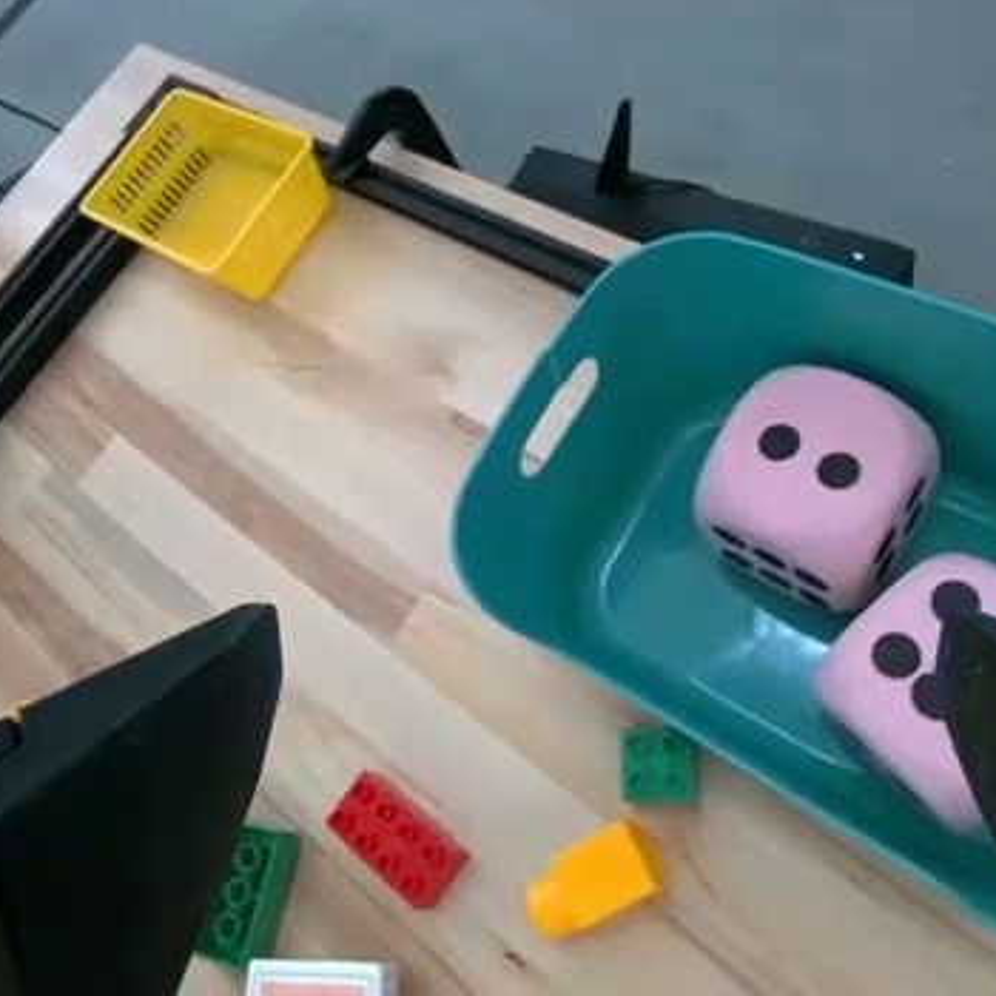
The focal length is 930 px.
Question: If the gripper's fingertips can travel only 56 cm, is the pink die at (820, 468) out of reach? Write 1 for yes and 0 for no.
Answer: 0

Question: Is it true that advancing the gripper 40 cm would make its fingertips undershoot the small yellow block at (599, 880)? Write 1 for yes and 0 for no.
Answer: 0

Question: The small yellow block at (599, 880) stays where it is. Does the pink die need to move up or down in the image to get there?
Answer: down

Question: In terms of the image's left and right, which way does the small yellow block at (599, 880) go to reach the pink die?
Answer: right

